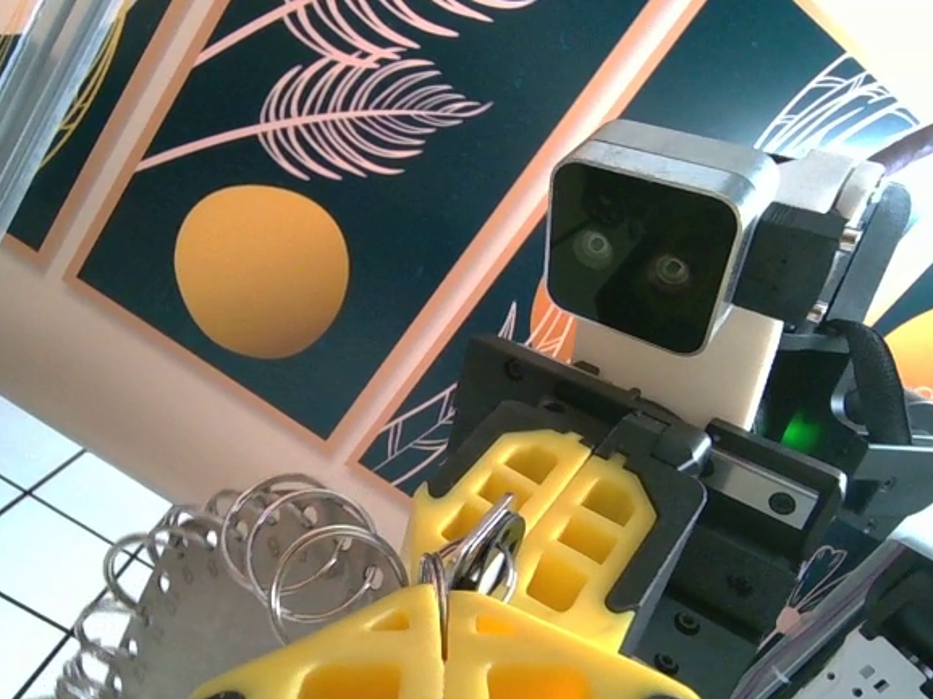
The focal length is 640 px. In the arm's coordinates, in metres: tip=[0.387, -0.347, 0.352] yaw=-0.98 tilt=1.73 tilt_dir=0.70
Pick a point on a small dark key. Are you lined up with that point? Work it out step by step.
Small dark key: pixel (485, 552)
Spot straight below the gripper: below the image
Error right in the image ~ 0.006 m
Error up in the image ~ 0.019 m
Image right, in the arm's axes = (cos(yaw), sin(yaw)) = (cos(-0.98), sin(-0.98)) = (0.557, -0.830)
Image up, in the arm's axes = (-sin(yaw), cos(yaw)) = (0.830, 0.557)
Move = error right * image right + error up * image up = 0.006 * (0.557, -0.830) + 0.019 * (0.830, 0.557) = (0.019, 0.006) m
New position = tip + move = (0.387, -0.347) + (0.019, 0.006) = (0.406, -0.341) m
Distance to move = sqrt(0.019**2 + 0.006**2) = 0.01992 m
Lined up (within 0.02 m)? 0.01992 < 0.02, so yes
